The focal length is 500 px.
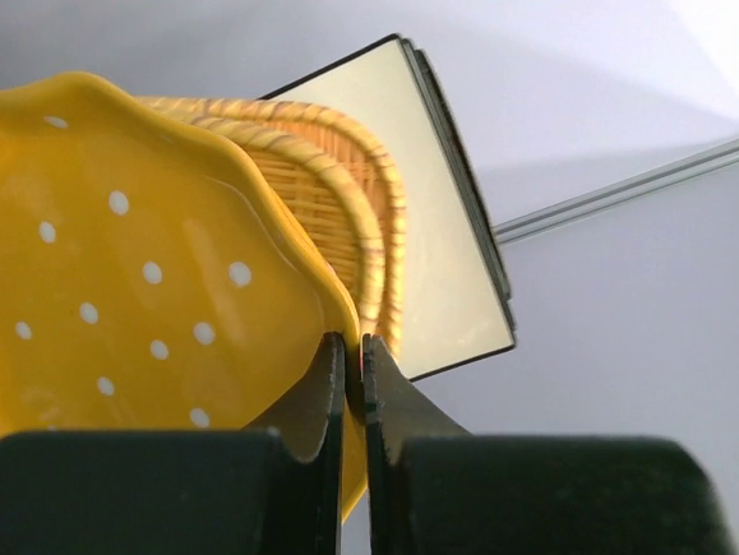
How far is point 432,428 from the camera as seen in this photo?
79mm

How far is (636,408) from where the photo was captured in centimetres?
76.8

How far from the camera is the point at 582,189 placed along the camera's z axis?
85.9 centimetres

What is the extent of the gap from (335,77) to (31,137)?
7.43 inches

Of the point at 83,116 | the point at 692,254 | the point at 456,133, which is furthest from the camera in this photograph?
the point at 692,254

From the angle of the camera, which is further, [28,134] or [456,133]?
[456,133]

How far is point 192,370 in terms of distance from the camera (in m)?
0.17

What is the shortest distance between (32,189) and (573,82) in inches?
24.60

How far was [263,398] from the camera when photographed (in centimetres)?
16.2

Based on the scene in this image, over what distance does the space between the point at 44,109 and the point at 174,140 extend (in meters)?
0.05

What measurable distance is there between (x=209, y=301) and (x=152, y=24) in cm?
42.1

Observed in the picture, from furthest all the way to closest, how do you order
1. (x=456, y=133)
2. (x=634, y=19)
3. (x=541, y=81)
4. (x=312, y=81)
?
(x=541, y=81)
(x=634, y=19)
(x=456, y=133)
(x=312, y=81)

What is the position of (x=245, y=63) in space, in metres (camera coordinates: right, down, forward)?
(-0.130, -0.224, 0.520)

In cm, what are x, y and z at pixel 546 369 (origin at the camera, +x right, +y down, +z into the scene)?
(30.2, 15.6, 84.3)

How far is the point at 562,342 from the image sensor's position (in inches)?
33.24

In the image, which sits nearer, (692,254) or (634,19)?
(634,19)

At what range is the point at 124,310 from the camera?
0.551ft

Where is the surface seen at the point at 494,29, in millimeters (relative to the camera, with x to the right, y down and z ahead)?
(134, -266, 533)

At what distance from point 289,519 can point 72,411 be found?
7.03 inches

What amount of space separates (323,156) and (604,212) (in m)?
0.79

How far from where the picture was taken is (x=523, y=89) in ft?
2.04

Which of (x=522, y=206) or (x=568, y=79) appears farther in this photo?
(x=522, y=206)

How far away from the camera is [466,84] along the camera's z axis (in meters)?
0.60
